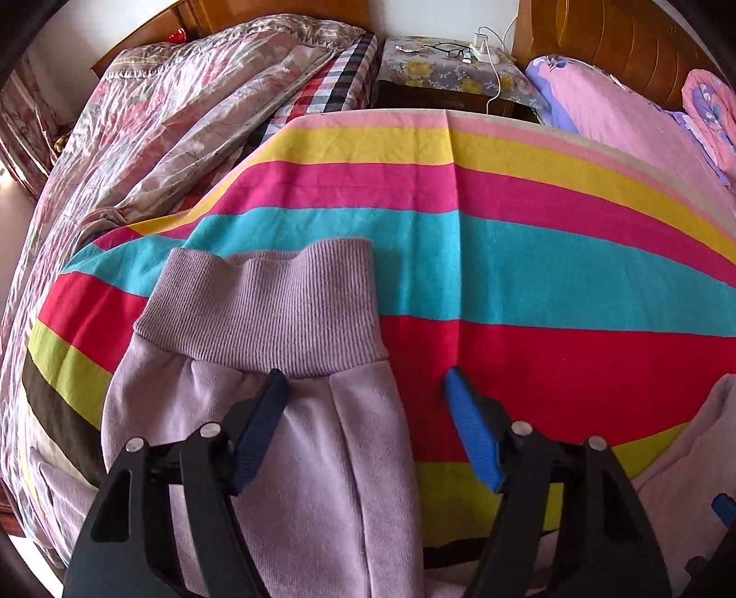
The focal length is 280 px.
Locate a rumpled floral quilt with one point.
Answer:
(152, 120)

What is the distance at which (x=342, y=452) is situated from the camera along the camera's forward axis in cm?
10.6

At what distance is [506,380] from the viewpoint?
0.12m

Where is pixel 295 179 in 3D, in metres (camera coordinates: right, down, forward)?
(-0.050, -0.085, 0.179)

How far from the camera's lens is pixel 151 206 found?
396 millimetres

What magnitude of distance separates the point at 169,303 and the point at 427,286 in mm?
145

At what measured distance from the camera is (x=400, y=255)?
0.496ft

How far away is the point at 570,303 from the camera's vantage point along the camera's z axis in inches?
5.22

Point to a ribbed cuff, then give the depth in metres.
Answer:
[272,313], 0.135 metres

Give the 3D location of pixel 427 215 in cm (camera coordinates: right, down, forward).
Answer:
(3.5, -5.1, 15.9)

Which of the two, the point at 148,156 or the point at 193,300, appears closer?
the point at 193,300

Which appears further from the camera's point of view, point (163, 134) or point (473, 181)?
point (163, 134)

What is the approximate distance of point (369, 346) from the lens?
0.406ft

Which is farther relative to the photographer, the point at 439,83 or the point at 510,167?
the point at 439,83

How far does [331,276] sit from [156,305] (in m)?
0.11

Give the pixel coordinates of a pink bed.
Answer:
[635, 120]

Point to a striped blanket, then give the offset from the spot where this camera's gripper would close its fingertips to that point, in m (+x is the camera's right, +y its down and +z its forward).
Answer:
(529, 285), offset (0.090, -0.044, 0.008)

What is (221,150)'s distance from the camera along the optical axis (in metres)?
0.46

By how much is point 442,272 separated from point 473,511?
12.1cm

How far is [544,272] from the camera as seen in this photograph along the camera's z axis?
0.14 meters

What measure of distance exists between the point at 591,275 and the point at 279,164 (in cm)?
22.6

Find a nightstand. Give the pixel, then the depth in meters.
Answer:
[446, 74], 0.641 meters
